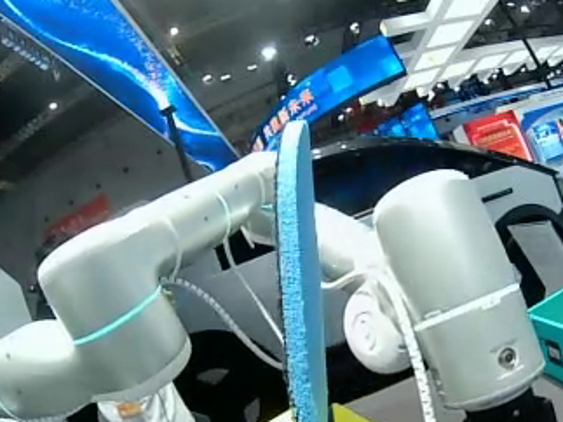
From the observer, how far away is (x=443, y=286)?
24.4 cm

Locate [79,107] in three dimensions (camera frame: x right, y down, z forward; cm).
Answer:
(-347.8, -190.9, 555.2)

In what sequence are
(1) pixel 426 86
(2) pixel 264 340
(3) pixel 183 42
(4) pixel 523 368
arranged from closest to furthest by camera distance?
(4) pixel 523 368 < (2) pixel 264 340 < (3) pixel 183 42 < (1) pixel 426 86

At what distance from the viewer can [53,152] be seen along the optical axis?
616.4cm

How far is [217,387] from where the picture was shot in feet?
8.501

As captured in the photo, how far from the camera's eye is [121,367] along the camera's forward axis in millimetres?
330

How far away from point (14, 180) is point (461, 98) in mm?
9187

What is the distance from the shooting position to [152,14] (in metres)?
4.937

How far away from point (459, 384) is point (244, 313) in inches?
97.65

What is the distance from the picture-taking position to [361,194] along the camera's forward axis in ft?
9.229

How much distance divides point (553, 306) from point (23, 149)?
7.555m

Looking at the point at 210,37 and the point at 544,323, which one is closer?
the point at 544,323

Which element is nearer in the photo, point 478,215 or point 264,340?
point 478,215

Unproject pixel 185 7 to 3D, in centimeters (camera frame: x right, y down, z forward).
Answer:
(-153.6, -322.1, 504.7)

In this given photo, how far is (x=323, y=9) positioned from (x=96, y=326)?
667.6 cm

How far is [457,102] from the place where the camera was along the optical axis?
6911 mm

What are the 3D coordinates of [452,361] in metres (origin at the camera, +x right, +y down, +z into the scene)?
(0.124, 0.107, 0.232)

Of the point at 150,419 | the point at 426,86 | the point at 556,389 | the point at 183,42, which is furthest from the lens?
the point at 426,86

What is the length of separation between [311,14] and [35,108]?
4899mm

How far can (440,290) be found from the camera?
0.801 ft

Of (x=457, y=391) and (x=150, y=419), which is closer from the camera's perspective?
(x=457, y=391)

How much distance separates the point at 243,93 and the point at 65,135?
3.498 meters

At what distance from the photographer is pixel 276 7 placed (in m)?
5.552
